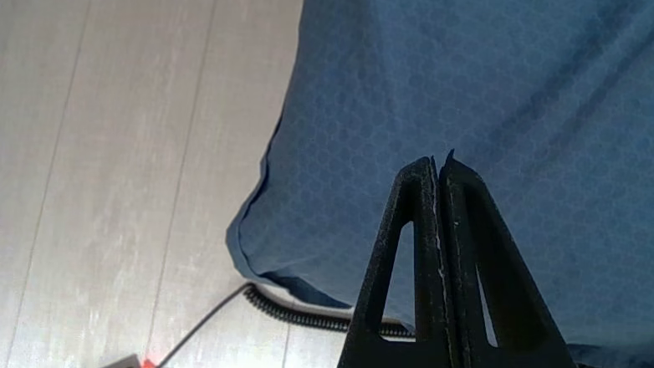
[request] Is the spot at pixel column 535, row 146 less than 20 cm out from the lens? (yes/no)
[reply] no
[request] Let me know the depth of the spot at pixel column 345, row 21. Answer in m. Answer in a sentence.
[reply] The spot at pixel column 345, row 21 is at a depth of 0.274 m.
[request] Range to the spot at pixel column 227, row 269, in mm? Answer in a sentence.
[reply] The z-distance from the camera to the spot at pixel column 227, row 269 is 957 mm.
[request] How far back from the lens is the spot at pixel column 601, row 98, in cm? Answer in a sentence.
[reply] The depth of the spot at pixel column 601, row 98 is 23.4 cm.
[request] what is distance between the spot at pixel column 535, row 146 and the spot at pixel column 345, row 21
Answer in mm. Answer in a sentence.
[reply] The distance from the spot at pixel column 535, row 146 to the spot at pixel column 345, row 21 is 112 mm.
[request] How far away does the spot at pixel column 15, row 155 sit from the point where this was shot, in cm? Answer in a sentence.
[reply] The spot at pixel column 15, row 155 sits 104.1 cm from the camera.
